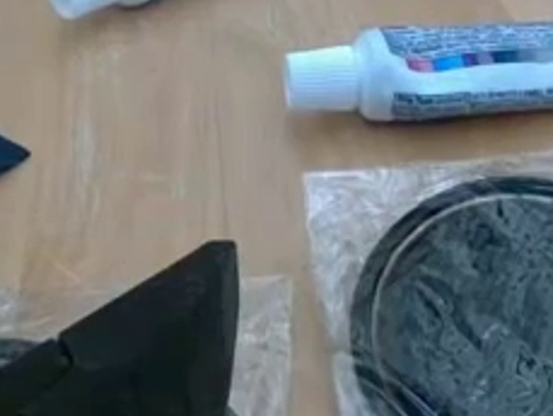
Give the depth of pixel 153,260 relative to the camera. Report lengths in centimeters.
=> 18.6 cm
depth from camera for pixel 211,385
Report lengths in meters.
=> 0.095 m
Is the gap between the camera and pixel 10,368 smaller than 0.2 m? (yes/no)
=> yes
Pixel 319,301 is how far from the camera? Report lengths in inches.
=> 6.9 in
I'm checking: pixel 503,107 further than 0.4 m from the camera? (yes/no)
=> no
